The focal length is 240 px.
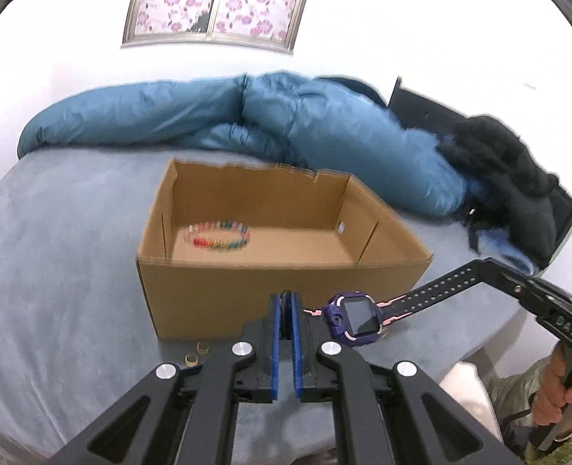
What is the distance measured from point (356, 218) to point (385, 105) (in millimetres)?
921

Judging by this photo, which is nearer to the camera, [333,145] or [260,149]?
[333,145]

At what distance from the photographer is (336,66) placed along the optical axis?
4.944 ft

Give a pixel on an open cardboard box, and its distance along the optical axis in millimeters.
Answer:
(228, 300), 192 millimeters

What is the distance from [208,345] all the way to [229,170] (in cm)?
25.1

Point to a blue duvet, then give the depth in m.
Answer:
(281,116), 0.582 m

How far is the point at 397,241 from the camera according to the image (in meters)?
0.305

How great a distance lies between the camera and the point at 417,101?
1.284m

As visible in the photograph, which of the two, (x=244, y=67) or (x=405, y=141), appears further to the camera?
(x=244, y=67)

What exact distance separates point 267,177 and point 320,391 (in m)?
0.346

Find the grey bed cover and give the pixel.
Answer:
[64,274]

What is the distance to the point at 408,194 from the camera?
0.573 meters

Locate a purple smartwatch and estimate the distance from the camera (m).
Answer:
(354, 319), 0.166 m

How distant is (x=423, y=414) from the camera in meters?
0.045

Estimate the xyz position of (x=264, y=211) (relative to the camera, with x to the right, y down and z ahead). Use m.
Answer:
(-0.035, -0.036, 0.405)

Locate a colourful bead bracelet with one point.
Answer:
(218, 237)

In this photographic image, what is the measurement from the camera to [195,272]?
166mm

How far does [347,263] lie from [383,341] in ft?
0.496

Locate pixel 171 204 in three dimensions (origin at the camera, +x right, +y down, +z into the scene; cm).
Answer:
(-16.4, -4.1, 31.9)

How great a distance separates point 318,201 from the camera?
1.373 feet

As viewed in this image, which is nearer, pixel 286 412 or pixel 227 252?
pixel 286 412

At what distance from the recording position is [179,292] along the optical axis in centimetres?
17.4
